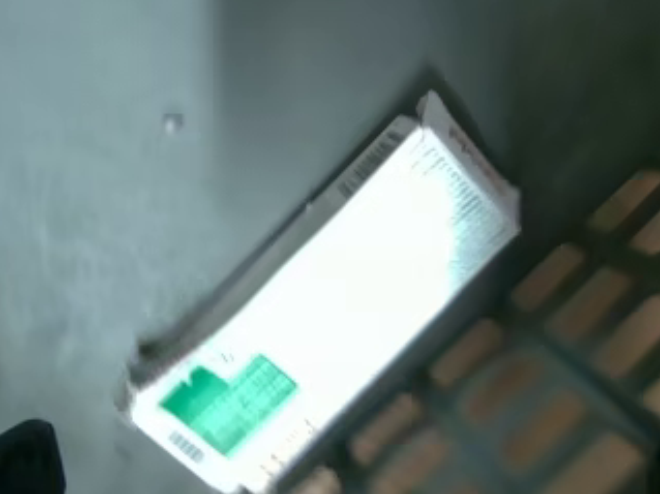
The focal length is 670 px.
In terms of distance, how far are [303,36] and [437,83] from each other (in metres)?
0.047

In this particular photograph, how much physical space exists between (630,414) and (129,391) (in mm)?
150

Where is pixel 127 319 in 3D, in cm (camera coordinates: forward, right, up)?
(22.4, -6.7, -2.4)

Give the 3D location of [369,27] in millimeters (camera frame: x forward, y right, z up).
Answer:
(213, 13, 71)

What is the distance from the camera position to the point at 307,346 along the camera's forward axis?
0.211 metres

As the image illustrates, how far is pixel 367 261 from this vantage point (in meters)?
0.207

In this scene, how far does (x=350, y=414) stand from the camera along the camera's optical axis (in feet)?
0.745

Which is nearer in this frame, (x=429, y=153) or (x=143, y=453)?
(x=429, y=153)

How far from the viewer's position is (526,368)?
0.194m

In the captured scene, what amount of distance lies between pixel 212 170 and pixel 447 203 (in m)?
0.076

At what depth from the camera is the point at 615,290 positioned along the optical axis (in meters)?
0.191

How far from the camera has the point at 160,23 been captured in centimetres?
20.6

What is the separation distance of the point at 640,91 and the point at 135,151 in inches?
6.75

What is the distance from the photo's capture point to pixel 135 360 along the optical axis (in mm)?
228

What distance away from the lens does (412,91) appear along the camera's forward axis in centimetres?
21.9

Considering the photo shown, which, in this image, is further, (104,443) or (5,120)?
(104,443)

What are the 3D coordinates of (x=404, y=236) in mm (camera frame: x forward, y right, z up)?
(207, 23, 3)

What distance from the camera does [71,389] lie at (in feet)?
0.745

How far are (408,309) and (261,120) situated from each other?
0.076 meters

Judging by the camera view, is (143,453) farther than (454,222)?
Yes

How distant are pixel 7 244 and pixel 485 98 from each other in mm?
162
